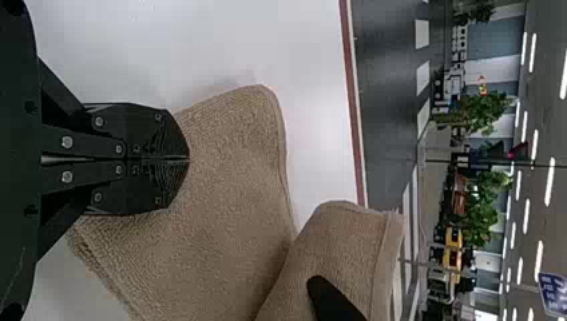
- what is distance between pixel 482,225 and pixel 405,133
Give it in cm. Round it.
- Best guess: 609cm.
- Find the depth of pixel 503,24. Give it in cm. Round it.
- Close to 1117cm.
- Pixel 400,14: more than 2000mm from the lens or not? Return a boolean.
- true
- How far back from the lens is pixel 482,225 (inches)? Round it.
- 352in or so.
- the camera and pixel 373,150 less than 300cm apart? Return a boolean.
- false
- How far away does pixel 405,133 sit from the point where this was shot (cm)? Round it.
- Around 513cm.
